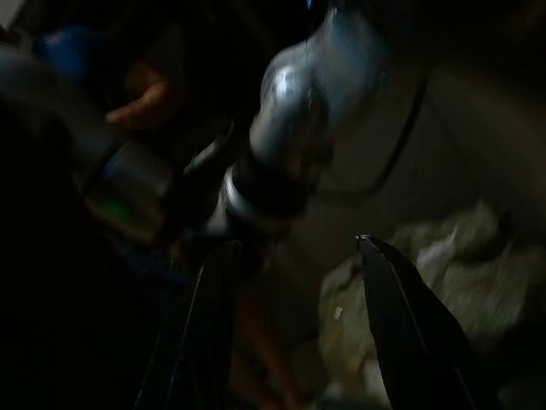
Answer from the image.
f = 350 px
(1) Need depth of the point at [146, 211] from the camera.
Solution: about 27.7 cm
(2) How far is the point at [317, 55] from the point at [284, 168]?
Solution: about 7.5 cm
(3) Let me know whether the point at [383, 312] is farther from the camera than 4 cm.
Solution: yes
(4) What depth would a depth sensor at the camera report for the point at [317, 55]?
Solution: about 20.0 cm
(5) Which is the closer of the two, the point at [284, 168] or the point at [155, 375]?
Solution: the point at [155, 375]
(6) I'd like the distance from the camera to the point at [279, 137].
Solution: about 22.2 cm
(7) If I'm looking through this camera, how far away is the point at [92, 38]?
Solution: about 90.8 cm
(8) Distance, the point at [146, 211] to the point at [92, 38]?
Solution: about 85.2 cm
